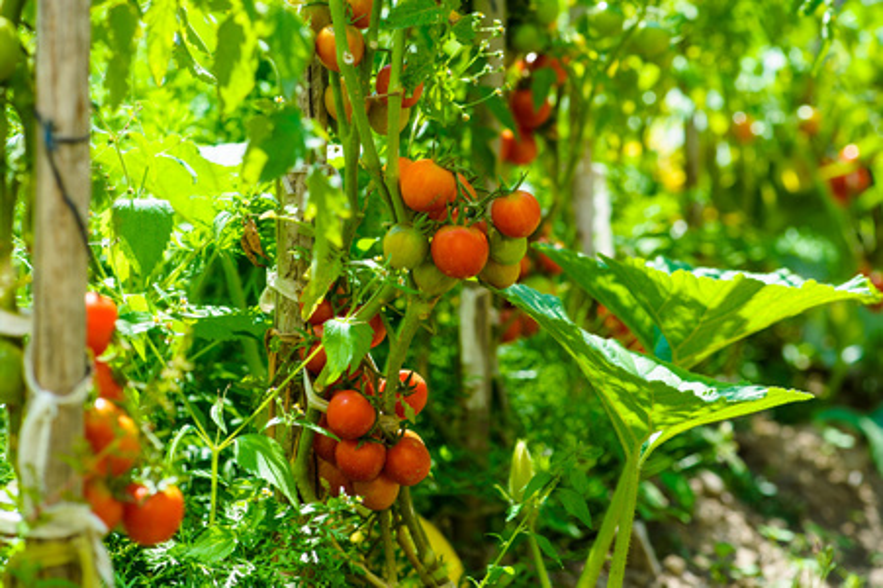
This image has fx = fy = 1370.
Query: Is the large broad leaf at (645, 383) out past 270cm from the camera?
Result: Nope.
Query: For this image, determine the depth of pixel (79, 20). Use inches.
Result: Roughly 38.1in from the viewpoint.
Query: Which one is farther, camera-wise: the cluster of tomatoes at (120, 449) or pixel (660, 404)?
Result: Pixel (660, 404) is further away.
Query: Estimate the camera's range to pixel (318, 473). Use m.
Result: About 1.346m.
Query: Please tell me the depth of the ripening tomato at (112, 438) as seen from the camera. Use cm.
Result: I'd estimate 101.0cm.
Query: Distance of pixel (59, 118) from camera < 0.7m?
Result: Nope.
